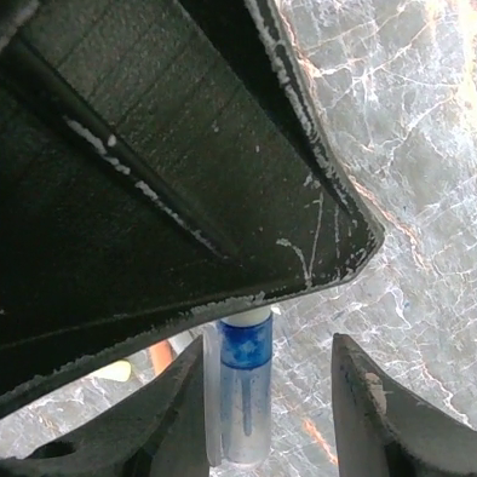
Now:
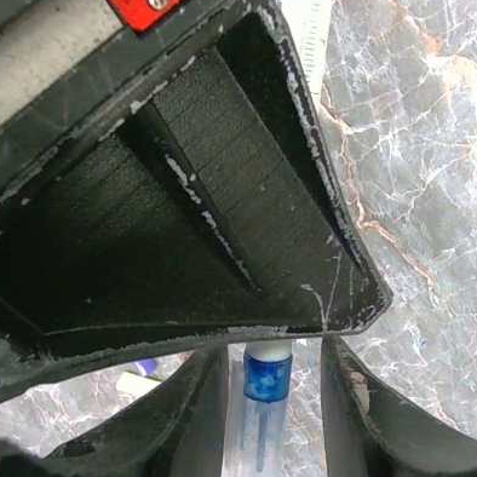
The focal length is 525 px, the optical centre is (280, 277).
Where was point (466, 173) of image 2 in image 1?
[452, 118]
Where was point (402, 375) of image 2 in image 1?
[385, 339]
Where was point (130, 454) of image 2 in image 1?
on the gripper
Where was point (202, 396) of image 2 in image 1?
on the gripper
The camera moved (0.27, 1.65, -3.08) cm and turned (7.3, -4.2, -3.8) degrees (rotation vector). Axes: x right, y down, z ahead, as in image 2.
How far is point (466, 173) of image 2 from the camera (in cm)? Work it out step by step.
Same point in image 1: (452, 118)
Lens distortion: small
Without the rotation = (452, 118) rotated by (-7.3, 4.2, 3.8) degrees = (498, 198)
Parallax in x = 498 - 466 = 32 px
Pixels from centre = 498 - 280 = 218 px
Depth = (focal length · move right - pixels from centre · move ahead) / parallax = (525 · 0.27 - 218 · (-3.08)) / 32 = (141.75 - (-671.44)) / 32 = 813.19 / 32 = 25.4 cm
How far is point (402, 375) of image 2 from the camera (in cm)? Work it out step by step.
Same point in image 1: (385, 339)
Lens distortion: small
Without the rotation = (385, 339) rotated by (-7.3, 4.2, 3.8) degrees = (422, 418)
Parallax in y = 418 - 375 = 43 px
Pixels from centre = 418 - 277 = 141 px
Depth = (focal length · move down - pixels from centre · move ahead) / parallax = (525 · 1.65 - 141 · (-3.08)) / 43 = (866.25 - (-434.28)) / 43 = 1300.53 / 43 = 30.2 cm
